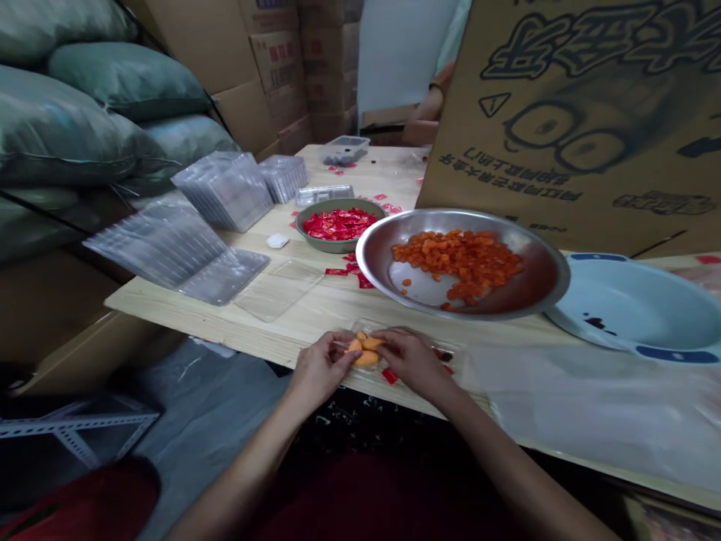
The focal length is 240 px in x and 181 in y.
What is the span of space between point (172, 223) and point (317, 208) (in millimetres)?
361

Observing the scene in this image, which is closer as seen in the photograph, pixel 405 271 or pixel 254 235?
pixel 405 271

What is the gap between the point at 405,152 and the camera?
1.044 metres

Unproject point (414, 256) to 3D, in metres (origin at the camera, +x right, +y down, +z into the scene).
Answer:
(0.124, -0.045, 0.590)

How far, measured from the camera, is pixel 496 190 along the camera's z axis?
53.2cm

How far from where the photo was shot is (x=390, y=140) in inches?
67.79

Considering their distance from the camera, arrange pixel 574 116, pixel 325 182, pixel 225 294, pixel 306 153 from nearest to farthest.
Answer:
1. pixel 574 116
2. pixel 225 294
3. pixel 325 182
4. pixel 306 153

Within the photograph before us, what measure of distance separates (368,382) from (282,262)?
1.308 ft

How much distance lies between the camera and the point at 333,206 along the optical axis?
2.253ft

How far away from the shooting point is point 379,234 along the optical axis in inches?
20.38

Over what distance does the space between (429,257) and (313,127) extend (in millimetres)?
1725

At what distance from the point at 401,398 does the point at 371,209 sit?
573mm

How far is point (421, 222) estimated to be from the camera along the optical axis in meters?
0.531

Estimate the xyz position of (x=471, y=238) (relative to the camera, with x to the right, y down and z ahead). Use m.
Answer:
(0.251, -0.099, 0.585)

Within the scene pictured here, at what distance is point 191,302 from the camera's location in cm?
50.1

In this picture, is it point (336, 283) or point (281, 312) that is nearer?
point (281, 312)

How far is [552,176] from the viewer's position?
0.477 metres

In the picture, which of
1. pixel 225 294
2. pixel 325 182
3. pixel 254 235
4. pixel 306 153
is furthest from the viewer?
pixel 306 153

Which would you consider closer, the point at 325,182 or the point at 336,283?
the point at 336,283

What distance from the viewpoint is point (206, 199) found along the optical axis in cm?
57.2

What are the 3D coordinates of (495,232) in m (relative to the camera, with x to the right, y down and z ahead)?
(0.292, -0.112, 0.566)

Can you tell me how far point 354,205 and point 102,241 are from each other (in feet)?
1.962

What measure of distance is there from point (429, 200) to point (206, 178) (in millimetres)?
547
